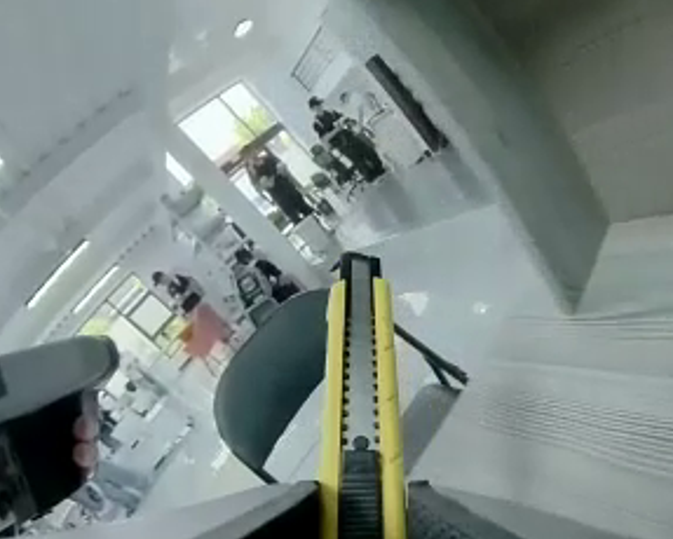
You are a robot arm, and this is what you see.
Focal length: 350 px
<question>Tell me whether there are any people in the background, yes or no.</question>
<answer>Yes, several people are visible in the background.</answer>
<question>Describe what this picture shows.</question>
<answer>A tilted wrist-camera view shows a yellow-and-black tool in front of a dark chair, with several people and furniture in a bright, white-walled room beyond.</answer>
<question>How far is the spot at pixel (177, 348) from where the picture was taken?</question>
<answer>Approx. 4.23 metres</answer>
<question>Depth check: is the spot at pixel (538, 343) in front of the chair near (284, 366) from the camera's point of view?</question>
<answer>Yes</answer>
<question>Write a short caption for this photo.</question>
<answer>A tilted gripper's-eye view of a busy, bright indoor workspace.</answer>
